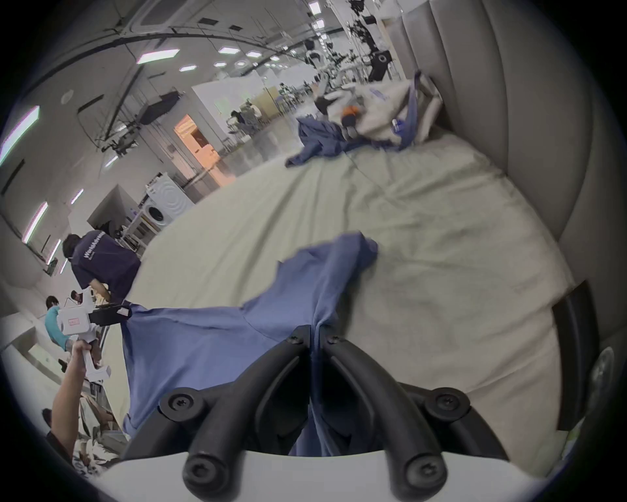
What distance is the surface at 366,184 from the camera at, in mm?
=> 328 mm
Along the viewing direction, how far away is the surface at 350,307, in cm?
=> 20 cm
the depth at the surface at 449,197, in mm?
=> 222 mm
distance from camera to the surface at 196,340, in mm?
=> 252 mm
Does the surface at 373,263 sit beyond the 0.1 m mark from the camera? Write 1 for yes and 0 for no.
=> 1
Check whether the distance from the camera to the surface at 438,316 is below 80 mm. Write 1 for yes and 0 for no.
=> 0
